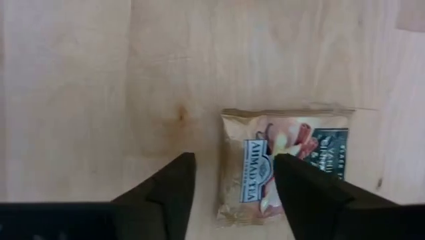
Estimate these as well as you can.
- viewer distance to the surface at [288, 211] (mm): 87
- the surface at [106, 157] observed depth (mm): 94
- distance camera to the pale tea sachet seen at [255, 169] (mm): 106
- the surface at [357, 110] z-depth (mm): 111
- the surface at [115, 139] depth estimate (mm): 93
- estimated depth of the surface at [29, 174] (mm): 90
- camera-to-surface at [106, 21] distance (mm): 84
